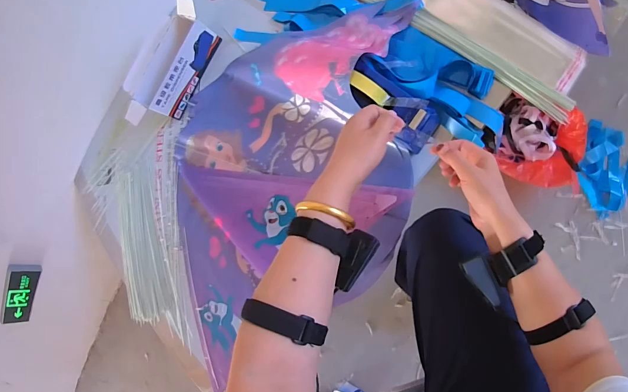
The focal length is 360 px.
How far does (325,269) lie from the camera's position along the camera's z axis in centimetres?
35.2

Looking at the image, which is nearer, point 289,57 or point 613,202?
point 289,57

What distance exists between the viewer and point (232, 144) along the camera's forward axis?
0.707 metres

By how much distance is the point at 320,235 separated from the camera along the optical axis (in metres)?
0.347

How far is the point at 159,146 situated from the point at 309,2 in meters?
0.482

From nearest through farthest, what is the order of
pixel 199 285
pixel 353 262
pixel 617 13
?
pixel 353 262 → pixel 617 13 → pixel 199 285

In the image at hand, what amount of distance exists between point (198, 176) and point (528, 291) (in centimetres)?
61.9

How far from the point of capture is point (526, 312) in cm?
35.0

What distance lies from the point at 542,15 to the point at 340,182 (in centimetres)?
49.5

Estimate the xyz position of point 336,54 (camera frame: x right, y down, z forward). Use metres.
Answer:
(0.029, -0.214, 0.520)

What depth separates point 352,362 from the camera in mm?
1083

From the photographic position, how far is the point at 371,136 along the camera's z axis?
1.289 feet

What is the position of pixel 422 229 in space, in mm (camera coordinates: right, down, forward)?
(158, 50, 514)

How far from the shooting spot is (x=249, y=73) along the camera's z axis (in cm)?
69.9

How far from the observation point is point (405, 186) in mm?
579

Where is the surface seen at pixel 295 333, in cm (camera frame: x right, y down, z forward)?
(-1.9, 12.3, 30.8)

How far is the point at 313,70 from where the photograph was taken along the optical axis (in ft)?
1.786

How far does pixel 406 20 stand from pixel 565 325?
21.71 inches

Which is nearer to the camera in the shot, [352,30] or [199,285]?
[352,30]

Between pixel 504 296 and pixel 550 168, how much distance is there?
23.13 inches

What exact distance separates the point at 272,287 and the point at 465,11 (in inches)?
21.62

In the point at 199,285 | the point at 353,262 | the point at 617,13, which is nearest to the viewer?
the point at 353,262

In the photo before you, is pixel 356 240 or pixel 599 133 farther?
pixel 599 133
